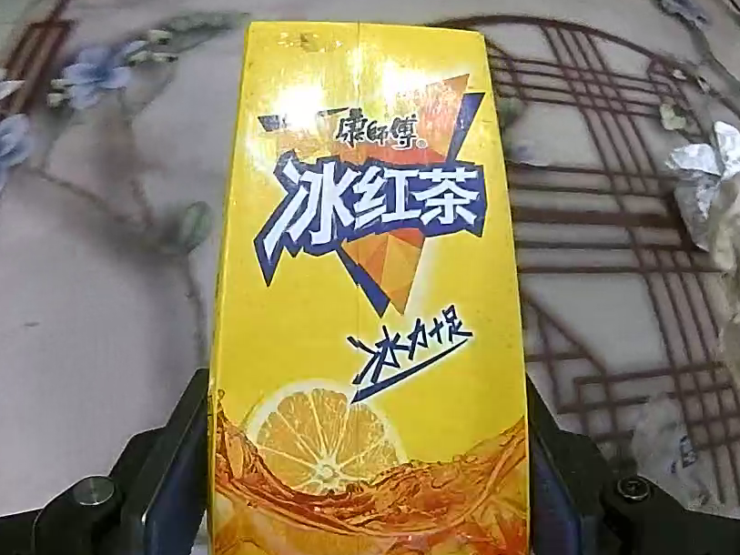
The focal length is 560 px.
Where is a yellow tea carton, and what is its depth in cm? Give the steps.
Position in the image: (369, 326)
Opposite edges: (212, 341), (522, 344)
Size in pixels = √((522 - 212)² + (344 - 341)²) = 310 px
Real size ≈ 5.6 cm
Distance = focal length × real size / size in pixels = 560 × 5.6 / 310 = 10.1 cm
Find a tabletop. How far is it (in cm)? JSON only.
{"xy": [77, 289], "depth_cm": 25.1}
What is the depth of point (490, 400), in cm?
9.4
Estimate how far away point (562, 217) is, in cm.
31.4
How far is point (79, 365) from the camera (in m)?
0.230
